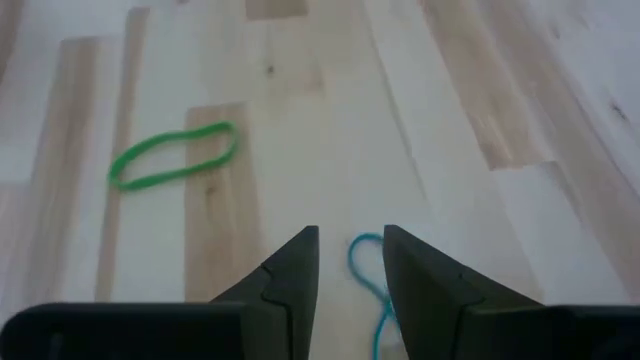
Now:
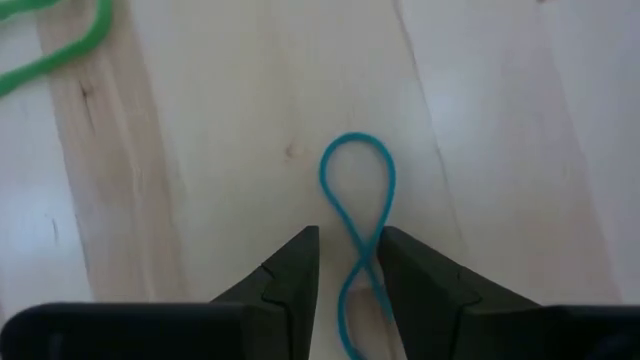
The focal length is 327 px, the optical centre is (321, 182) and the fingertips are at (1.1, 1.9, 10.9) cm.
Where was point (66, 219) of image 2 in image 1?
[176, 273]
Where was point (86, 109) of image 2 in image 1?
[208, 200]
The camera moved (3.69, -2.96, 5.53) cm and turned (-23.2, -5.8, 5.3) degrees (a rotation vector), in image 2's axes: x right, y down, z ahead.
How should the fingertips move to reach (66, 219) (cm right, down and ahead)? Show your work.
In image 1: (176, 273)
Lens distortion: small
Without the rotation = (176, 273) rotated by (23.2, 5.8, -5.3) degrees = (221, 148)
Disparity in x = 221 − 66 = 155 px
Pixels from centre = 221 − 321 = -100 px
Depth = (focal length × move right − pixels from centre × move ahead) ÷ disparity = (327 × 3.69 − (-100) × 5.53) ÷ 155 = (1206.63 − (-553)) ÷ 155 = 1759.63 ÷ 155 = 11.4 cm
Right of the camera = (x − centre x) × depth ÷ focal length = (66 − 321) × 11.4 ÷ 327 = -8.9 cm
Down from the camera = (y − centre y) × depth ÷ focal length = (219 − 182) × 11.4 ÷ 327 = 1.3 cm
Offset = (right, down, depth) − fingertips = (-8.9, 1.3, 11.4) − (1.1, 1.9, 10.9) = (-10.0, -0.6, 0.5) cm
Would closing now pinch that exact spot? no
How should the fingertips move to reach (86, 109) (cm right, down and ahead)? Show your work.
In image 1: (208, 200)
Lens distortion: small
Without the rotation = (208, 200) rotated by (23.2, 5.8, -5.3) degrees = (235, 74)
Disparity in x = 235 − 86 = 149 px
Pixels from centre = 235 − 321 = -86 px
Depth = (focal length × move right − pixels from centre × move ahead) ÷ disparity = (327 × 3.69 − (-86) × 5.53) ÷ 149 = (1206.63 − (-475.58)) ÷ 149 = 1682.21 ÷ 149 = 11.3 cm
Right of the camera ≈ -8.3 cm
Down from the camera ≈ -2.5 cm
Offset = (right, down, depth) − fingertips = (-8.3, -2.5, 11.3) − (1.1, 1.9, 10.9) = (-9.4, -4.4, 0.4) cm
Would closing now pinch that exact spot? no
